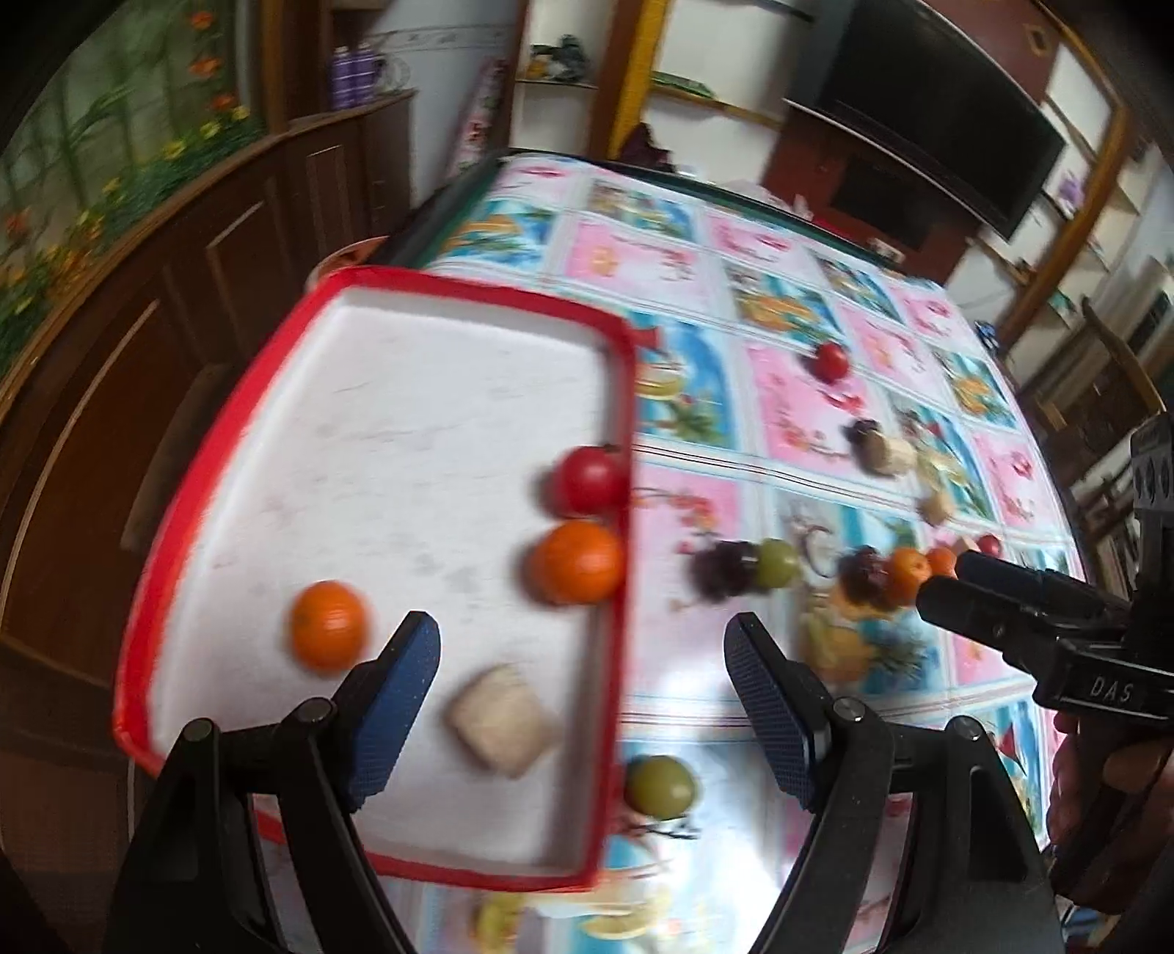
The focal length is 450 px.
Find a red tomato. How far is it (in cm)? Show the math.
Pixel: (588, 478)
Endpoints: (550, 483), (624, 478)
Apparent span = sqrt((624 - 550)**2 + (483 - 478)**2) = 74 px
True span ~ 3.4 cm
Depth = focal length * true span / apparent span = 450 * 3.4 / 74 = 20.7 cm
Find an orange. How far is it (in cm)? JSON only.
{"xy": [328, 614], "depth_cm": 13.9}
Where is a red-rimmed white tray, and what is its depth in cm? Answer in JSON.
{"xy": [381, 448], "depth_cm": 21.2}
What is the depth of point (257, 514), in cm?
17.8
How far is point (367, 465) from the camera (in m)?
0.20
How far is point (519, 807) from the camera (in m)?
0.14
